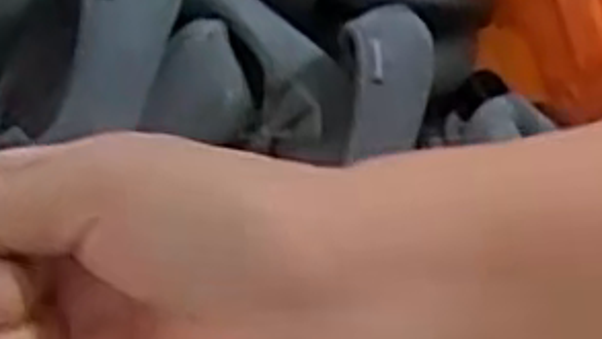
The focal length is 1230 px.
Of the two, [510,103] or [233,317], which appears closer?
[233,317]

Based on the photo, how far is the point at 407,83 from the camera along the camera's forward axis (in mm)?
754

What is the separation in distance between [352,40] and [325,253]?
471 millimetres

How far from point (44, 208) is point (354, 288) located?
0.263ft

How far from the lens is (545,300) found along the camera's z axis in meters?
0.313

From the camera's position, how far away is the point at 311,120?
76.8cm

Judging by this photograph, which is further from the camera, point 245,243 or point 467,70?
point 467,70

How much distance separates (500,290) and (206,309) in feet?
0.239

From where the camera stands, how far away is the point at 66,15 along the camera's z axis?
733mm

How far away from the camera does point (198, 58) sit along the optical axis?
0.769 metres

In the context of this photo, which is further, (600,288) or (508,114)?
(508,114)

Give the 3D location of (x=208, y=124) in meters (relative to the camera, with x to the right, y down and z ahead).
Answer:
(-0.059, -0.029, 0.779)

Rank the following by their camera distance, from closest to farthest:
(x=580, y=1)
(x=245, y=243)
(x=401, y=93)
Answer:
(x=245, y=243)
(x=401, y=93)
(x=580, y=1)

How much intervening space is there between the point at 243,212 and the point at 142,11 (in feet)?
1.556

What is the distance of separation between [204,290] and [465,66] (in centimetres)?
64.6

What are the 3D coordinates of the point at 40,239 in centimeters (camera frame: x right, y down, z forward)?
(-6.6, 1.8, 30.8)

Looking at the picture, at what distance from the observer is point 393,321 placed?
0.301 metres

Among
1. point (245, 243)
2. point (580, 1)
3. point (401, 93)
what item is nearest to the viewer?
point (245, 243)

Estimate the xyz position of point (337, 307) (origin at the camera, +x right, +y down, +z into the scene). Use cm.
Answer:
(0.9, 3.3, 29.7)

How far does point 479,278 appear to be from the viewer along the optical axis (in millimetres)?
307

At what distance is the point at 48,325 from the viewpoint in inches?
13.47

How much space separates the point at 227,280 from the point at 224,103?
1.599 ft

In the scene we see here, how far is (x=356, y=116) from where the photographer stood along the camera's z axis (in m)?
0.749
